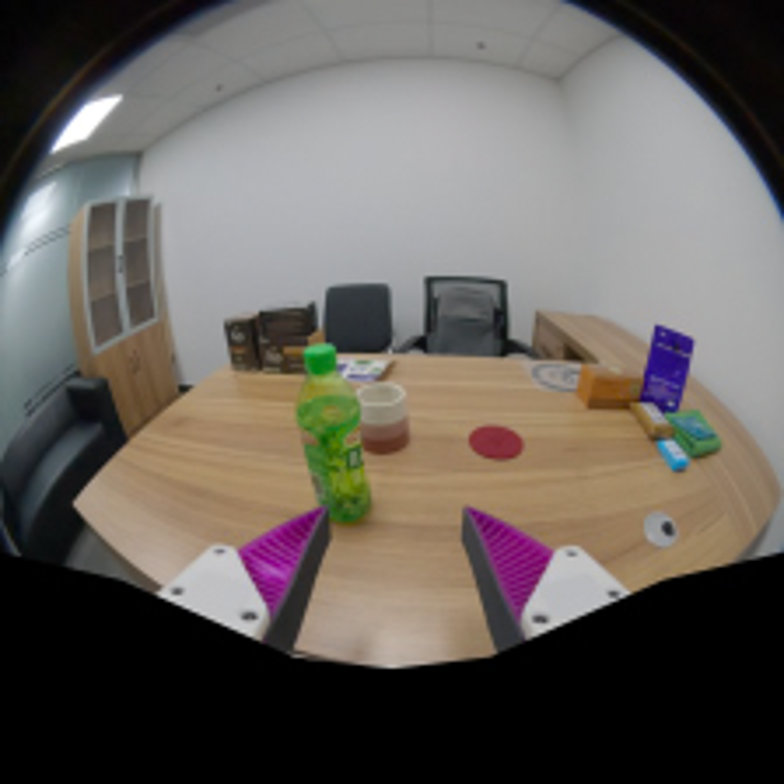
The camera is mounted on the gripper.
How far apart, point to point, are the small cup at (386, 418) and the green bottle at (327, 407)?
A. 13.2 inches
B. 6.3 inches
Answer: B
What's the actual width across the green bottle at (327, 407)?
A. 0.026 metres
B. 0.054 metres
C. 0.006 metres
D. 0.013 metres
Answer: B
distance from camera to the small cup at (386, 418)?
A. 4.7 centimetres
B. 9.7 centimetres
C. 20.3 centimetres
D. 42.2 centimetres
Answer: D
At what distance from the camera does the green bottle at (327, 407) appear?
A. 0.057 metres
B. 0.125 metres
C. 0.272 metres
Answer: C
